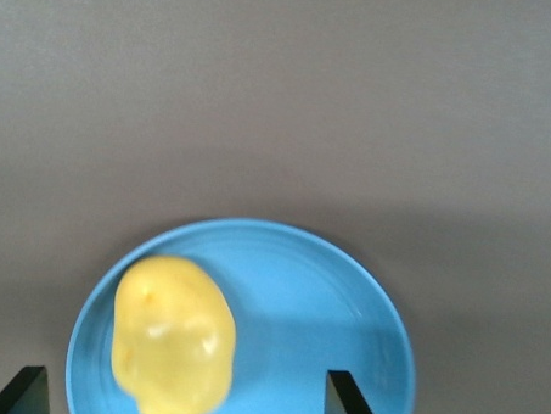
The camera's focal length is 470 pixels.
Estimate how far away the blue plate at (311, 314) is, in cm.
26.6
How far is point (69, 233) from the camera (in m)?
0.279
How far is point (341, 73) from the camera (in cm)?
25.9
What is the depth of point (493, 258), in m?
0.276
